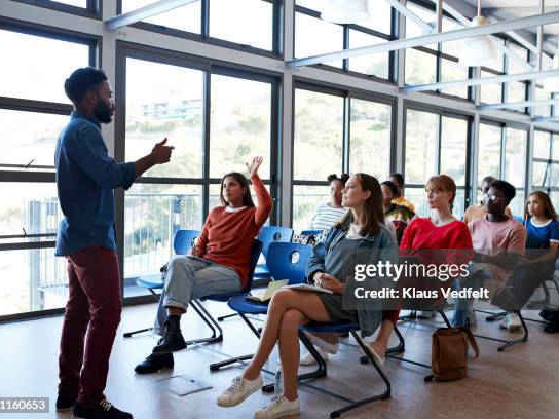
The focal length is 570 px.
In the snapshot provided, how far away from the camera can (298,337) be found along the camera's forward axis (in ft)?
9.41

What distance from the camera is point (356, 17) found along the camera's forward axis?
13.6 ft

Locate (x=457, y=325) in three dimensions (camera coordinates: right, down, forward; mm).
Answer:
(1218, 789, 3903)

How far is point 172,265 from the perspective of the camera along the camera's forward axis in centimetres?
355

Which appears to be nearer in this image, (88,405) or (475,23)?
(88,405)

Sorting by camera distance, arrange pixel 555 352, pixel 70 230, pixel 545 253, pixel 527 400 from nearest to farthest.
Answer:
1. pixel 70 230
2. pixel 527 400
3. pixel 555 352
4. pixel 545 253

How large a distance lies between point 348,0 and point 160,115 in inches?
91.6

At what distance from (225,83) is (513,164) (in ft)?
23.8

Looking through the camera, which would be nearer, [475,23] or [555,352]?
[555,352]

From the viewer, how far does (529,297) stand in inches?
198

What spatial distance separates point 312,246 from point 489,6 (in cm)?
788

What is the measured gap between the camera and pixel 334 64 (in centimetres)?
730

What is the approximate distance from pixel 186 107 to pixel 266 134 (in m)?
1.15

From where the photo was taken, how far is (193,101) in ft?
19.1

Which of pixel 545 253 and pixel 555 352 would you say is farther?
pixel 545 253

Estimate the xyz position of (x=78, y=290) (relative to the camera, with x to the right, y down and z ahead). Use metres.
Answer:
(-0.96, 0.39, 2.76)

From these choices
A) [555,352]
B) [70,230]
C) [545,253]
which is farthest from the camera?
[545,253]

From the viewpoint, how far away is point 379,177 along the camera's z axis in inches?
320

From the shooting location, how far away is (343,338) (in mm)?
4261

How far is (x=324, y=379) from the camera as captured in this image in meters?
3.35

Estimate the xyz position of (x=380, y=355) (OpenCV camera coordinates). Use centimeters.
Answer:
(54, 78, 304)

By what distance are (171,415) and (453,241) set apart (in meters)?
2.03

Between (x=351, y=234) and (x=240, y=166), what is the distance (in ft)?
11.0
